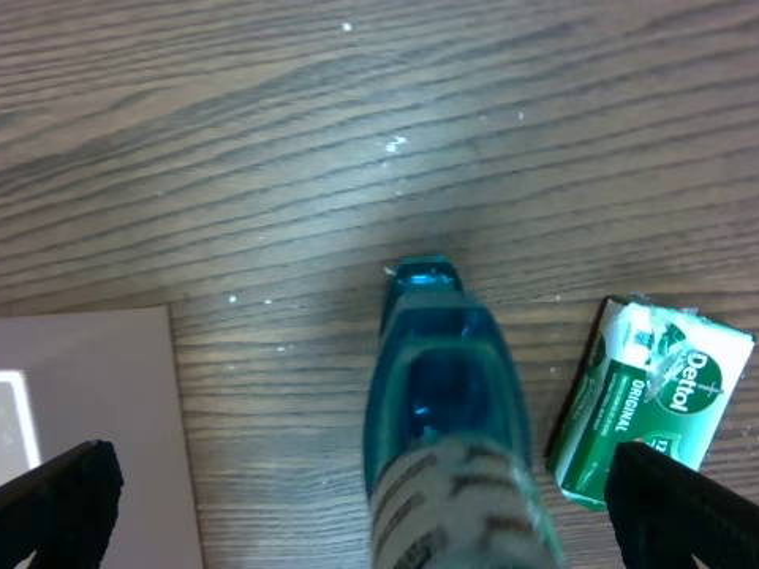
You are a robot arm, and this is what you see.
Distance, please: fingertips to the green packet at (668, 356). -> 17.1 cm.
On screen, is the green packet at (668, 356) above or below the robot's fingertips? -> Above.
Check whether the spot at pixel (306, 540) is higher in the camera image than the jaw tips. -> No.
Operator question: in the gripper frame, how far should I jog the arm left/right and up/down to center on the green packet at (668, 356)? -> 12.7 cm right, then 4.3 cm down.
